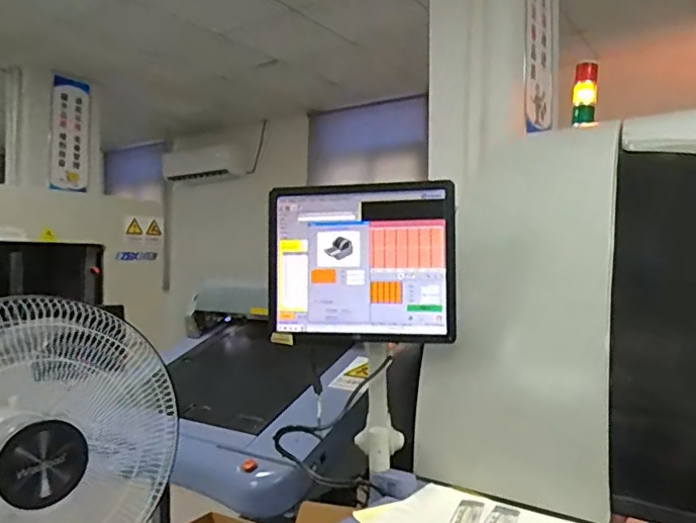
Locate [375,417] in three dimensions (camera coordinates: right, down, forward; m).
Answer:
(0.058, 0.329, 1.203)

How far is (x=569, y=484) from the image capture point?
1463 millimetres

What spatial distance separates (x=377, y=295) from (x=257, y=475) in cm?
88.0

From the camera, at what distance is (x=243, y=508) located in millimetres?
1734

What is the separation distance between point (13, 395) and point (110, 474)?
0.715 feet

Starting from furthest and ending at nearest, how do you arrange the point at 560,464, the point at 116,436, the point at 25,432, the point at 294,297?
the point at 560,464
the point at 294,297
the point at 116,436
the point at 25,432

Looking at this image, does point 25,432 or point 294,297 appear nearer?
point 25,432

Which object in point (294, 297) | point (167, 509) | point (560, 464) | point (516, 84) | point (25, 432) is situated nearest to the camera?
point (25, 432)

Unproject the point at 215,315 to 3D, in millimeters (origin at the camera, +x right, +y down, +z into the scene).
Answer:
(-656, 266, 2846)

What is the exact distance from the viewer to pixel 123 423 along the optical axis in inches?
41.91

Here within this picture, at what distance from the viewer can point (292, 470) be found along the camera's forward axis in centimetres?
169.5

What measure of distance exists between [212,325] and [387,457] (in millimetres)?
1878

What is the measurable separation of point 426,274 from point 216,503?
1.222 meters

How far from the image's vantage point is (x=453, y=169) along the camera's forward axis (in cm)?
218.4

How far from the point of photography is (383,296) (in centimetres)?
112.8

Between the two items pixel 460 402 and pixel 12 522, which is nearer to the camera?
pixel 12 522

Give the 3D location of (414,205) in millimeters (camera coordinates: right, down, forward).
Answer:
(132, -110, 1118)

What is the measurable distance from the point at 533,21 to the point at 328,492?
6.396ft

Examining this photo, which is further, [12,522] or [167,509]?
[167,509]

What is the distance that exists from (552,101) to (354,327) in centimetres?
180.5

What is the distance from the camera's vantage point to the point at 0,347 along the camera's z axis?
0.903 metres

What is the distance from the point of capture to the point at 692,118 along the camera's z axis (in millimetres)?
1344

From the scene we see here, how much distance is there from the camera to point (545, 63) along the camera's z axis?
2397 mm
